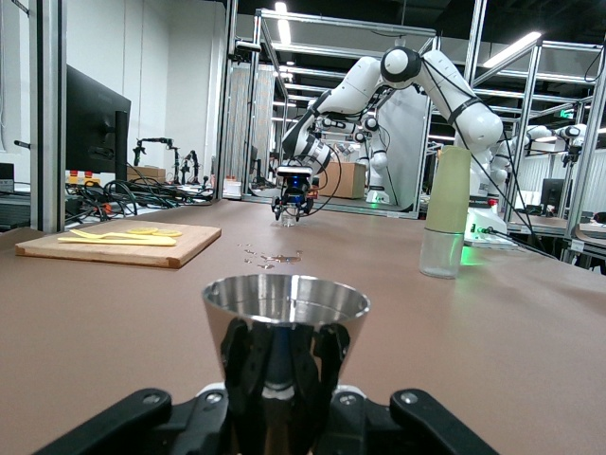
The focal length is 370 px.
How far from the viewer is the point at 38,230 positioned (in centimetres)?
65.5

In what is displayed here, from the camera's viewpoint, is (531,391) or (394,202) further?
(394,202)

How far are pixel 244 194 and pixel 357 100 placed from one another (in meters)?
1.466

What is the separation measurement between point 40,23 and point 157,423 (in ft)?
2.499

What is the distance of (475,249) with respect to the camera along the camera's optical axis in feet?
3.437

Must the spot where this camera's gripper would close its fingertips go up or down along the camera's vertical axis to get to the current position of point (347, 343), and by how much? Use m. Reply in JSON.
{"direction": "up", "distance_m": 0.035}

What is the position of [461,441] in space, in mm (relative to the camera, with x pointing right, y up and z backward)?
(36, -49, -85)

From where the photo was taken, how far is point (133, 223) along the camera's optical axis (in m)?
0.817

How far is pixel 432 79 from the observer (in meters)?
1.009

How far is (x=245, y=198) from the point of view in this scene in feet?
7.977

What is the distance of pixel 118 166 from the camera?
54.23 inches

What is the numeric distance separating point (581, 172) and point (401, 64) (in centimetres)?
132.8

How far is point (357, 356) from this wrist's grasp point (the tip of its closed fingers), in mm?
179

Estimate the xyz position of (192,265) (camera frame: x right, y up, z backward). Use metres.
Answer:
(-0.178, -0.054, -0.573)

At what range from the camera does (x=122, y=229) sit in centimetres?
71.6

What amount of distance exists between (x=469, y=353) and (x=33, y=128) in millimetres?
753

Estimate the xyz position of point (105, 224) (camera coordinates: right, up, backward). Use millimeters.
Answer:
(-425, 16, -770)

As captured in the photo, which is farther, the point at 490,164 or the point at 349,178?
the point at 349,178

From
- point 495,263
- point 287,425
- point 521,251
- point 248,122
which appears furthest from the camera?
point 248,122

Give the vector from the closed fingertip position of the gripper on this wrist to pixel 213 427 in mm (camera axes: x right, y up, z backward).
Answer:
(-15, 10, 67)

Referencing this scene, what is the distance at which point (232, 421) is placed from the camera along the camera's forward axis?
0.338ft

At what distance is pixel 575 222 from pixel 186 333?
206.0 cm

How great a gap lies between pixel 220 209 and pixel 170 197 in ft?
0.848

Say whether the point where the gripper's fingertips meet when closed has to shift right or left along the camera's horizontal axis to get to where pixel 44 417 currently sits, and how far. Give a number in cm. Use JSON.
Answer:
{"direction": "left", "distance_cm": 14.4}

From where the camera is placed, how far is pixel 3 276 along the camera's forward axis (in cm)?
44.1

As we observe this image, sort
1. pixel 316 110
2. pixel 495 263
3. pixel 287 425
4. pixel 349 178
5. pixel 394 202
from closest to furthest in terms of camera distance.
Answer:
pixel 287 425 < pixel 495 263 < pixel 316 110 < pixel 394 202 < pixel 349 178

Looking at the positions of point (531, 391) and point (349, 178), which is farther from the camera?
point (349, 178)
